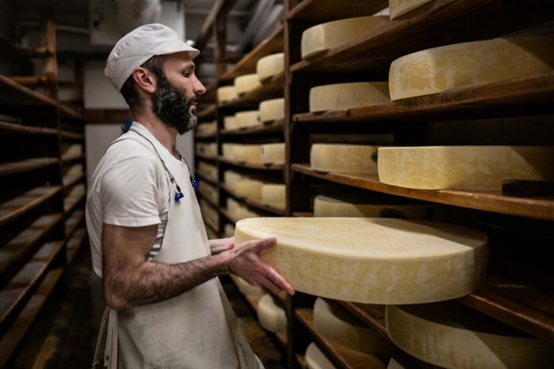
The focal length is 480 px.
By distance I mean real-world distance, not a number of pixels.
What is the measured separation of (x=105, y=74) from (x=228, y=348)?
1088 millimetres

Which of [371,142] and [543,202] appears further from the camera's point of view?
[371,142]

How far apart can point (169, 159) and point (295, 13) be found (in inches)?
51.7

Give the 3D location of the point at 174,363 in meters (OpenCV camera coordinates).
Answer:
(-0.33, 0.57, 1.52)

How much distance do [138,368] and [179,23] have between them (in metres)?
5.62

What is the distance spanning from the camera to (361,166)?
203cm

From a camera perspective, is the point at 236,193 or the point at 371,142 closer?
the point at 371,142

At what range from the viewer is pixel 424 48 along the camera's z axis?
1.93 m

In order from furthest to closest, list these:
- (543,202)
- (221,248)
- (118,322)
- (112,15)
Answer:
(112,15) > (221,248) > (118,322) > (543,202)

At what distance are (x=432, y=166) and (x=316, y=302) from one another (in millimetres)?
1274

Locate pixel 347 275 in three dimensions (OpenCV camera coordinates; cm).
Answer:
(18, 23, 120)

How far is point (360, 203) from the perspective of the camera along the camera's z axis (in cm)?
204

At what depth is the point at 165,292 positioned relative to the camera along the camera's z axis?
1441 mm

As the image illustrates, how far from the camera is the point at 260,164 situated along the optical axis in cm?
364

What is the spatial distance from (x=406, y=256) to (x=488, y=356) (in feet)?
1.37

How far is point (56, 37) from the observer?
7.61 metres

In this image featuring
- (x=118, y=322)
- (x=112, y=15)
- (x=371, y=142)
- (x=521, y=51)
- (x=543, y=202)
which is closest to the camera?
(x=543, y=202)

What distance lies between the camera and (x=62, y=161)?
17.9 ft

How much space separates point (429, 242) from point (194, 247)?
74 cm

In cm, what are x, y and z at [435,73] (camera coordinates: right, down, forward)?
(45, -31, 134)

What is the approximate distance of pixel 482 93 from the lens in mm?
1174

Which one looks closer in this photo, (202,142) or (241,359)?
(241,359)

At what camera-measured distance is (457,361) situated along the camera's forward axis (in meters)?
1.36
